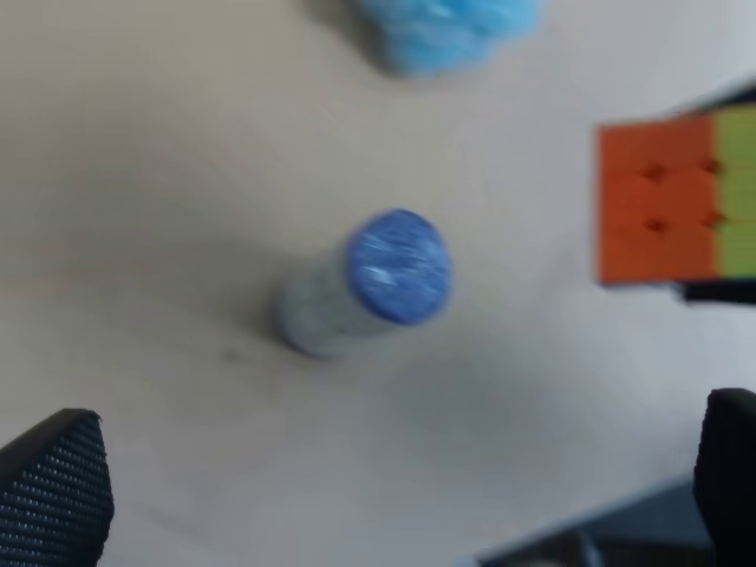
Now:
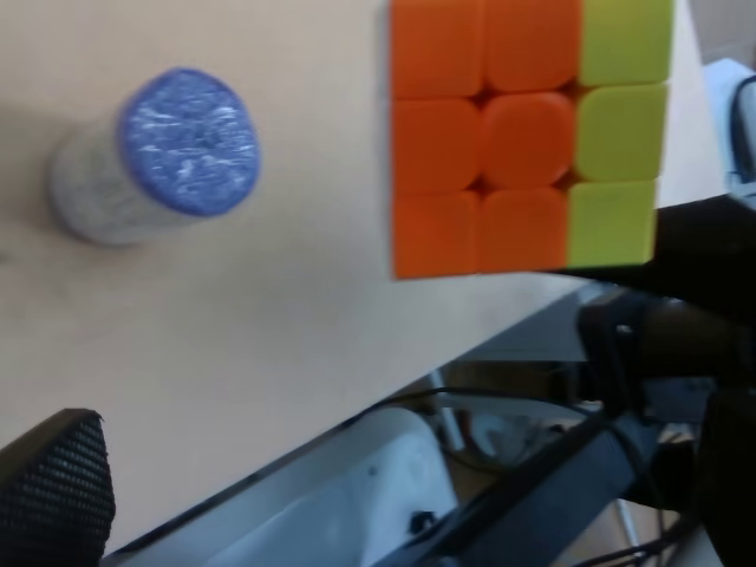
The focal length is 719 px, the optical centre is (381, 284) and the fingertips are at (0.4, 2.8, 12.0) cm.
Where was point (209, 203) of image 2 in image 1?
[407, 313]
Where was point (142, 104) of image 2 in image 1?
[367, 233]
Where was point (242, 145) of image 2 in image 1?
[437, 271]
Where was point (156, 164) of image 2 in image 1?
[371, 279]
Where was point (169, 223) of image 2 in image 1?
[370, 332]
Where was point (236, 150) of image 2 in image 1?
[433, 274]
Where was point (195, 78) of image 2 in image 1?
[408, 217]
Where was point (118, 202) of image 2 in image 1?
[333, 311]
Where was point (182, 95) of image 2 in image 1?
[398, 228]
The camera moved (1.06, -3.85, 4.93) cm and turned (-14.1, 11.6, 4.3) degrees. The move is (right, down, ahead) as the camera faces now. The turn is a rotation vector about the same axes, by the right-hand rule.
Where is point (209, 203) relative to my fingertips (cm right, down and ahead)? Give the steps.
In image 1: (407, 313)
Lens distortion: small
With the camera's turn undone = (407, 313) rotated by (14.1, -11.6, -4.3) degrees = (254, 136)
Shift in y = 136 − 203 = -67 px
Pixels from centre = 136 − 284 = -148 px
Depth = (focal length × move down − pixels from centre × move ahead) ÷ shift = (719 × (-3.85) − (-148) × 4.93) ÷ (-67) = (-2768.15 − (-729.64)) ÷ (-67) = -2038.51 ÷ (-67) = 30.4 cm
Right of the camera = (x − centre x) × depth ÷ focal length = (209 − 381) × 30.4 ÷ 719 = -7.3 cm
Down from the camera = (y − centre y) × depth ÷ focal length = (203 − 284) × 30.4 ÷ 719 = -3.4 cm
Offset = (right, down, depth) − fingertips = (-7.3, -3.4, 30.4) − (0.4, 2.8, 12.0) = (-7.7, -6.2, 18.4) cm
Would the fingertips close on that exact spot? no
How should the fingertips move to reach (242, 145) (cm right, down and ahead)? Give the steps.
In image 1: (437, 271)
Lens distortion: small
With the camera's turn undone = (437, 271) rotated by (14.1, -11.6, -4.3) degrees = (282, 90)
Shift in y = 90 − 145 = -55 px
Pixels from centre = 90 − 284 = -194 px
Depth = (focal length × move down − pixels from centre × move ahead) ÷ shift = (719 × (-3.85) − (-194) × 4.93) ÷ (-55) = (-2768.15 − (-956.42)) ÷ (-55) = -1811.73 ÷ (-55) = 32.9 cm
Right of the camera = (x − centre x) × depth ÷ focal length = (242 − 381) × 32.9 ÷ 719 = -6.4 cm
Down from the camera = (y − centre y) × depth ÷ focal length = (145 − 284) × 32.9 ÷ 719 = -6.4 cm
Offset = (right, down, depth) − fingertips = (-6.4, -6.4, 32.9) − (0.4, 2.8, 12.0) = (-6.8, -9.2, 20.9) cm
Would the fingertips close on that exact spot? no
